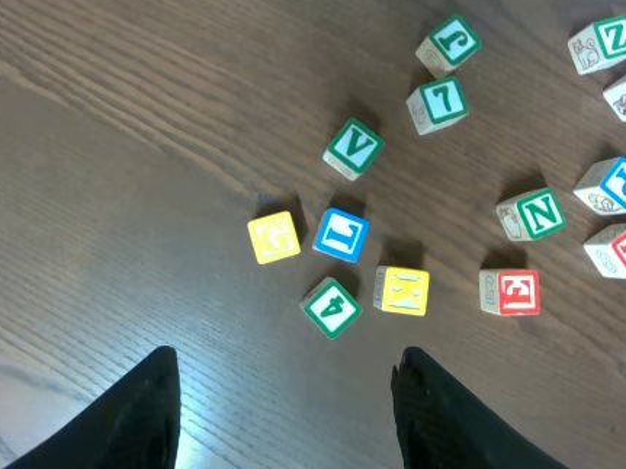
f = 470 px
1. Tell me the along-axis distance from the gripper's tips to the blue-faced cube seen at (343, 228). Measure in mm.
214
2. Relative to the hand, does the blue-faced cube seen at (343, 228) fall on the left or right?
right
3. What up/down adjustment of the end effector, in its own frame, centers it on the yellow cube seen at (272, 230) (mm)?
down 83
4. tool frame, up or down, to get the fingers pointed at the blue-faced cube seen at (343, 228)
down
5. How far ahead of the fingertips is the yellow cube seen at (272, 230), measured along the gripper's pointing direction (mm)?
212
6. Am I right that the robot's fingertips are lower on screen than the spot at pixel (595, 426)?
no
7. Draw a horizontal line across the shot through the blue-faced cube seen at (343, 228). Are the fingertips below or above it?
below
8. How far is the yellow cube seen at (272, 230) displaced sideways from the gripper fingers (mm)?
left 8
